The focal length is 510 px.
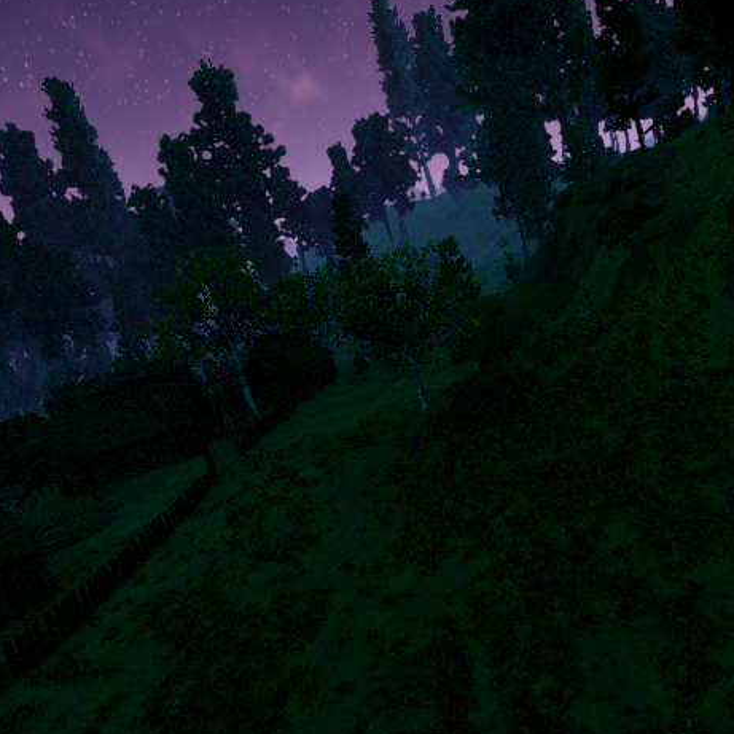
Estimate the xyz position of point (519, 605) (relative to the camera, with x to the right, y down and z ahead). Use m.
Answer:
(4.32, 6.76, 13.84)

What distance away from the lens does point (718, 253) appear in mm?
24280

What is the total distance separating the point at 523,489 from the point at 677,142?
29.3 metres

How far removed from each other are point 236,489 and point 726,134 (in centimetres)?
3527

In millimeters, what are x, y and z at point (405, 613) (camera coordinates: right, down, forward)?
(1250, 7976, 16066)

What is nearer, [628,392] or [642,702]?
[642,702]

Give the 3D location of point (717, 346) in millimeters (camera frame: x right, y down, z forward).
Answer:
(14571, -834, 20194)

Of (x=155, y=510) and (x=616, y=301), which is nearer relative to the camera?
(x=616, y=301)

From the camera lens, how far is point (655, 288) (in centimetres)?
2685

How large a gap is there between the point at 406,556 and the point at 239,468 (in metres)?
20.4

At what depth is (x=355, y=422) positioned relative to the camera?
1529 inches

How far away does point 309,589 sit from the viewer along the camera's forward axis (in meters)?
19.5

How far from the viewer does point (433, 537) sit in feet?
62.8

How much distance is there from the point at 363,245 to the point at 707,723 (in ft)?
235

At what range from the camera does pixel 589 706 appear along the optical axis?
10307 millimetres

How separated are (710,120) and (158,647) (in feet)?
142

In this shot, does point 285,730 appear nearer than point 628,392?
Yes

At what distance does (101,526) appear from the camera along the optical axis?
3926 centimetres

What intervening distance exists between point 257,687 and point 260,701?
2.17 ft

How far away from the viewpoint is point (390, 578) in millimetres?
18235

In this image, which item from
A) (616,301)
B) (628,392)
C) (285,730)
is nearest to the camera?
(285,730)

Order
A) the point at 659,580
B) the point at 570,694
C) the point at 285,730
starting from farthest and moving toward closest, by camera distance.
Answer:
the point at 285,730
the point at 659,580
the point at 570,694

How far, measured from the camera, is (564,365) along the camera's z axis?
27.5 metres
